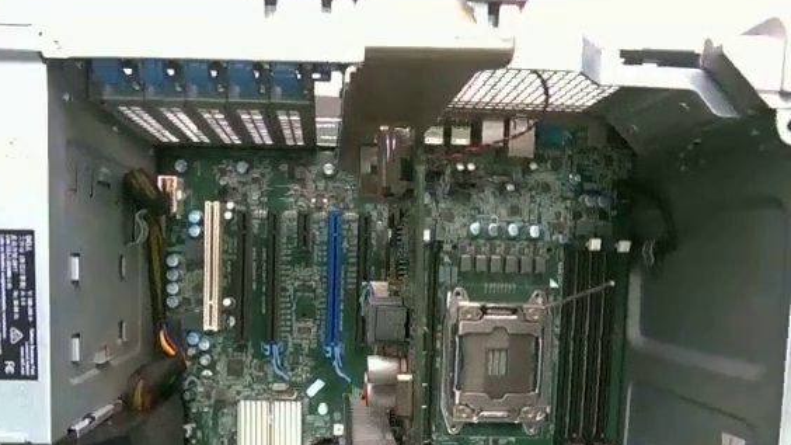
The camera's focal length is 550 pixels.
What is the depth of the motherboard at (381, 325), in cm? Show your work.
Physical size ~ 30.7 cm
Opposite edges: (183, 332), (622, 318)
Apparent size = sqrt((622 - 183)**2 + (332 - 318)**2) = 439 px
Distance = focal length * physical size / apparent size = 550 * 30.7 / 439 = 38.5 cm
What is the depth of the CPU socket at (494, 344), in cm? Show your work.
Physical size ~ 8.4 cm
Opposite edges: (493, 422), (496, 301)
Apparent size = sqrt((496 - 493)**2 + (422 - 301)**2) = 121 px
Distance = focal length * physical size / apparent size = 550 * 8.4 / 121 = 38.2 cm
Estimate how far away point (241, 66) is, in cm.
25.0
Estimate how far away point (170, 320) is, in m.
0.371
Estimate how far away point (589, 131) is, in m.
0.356
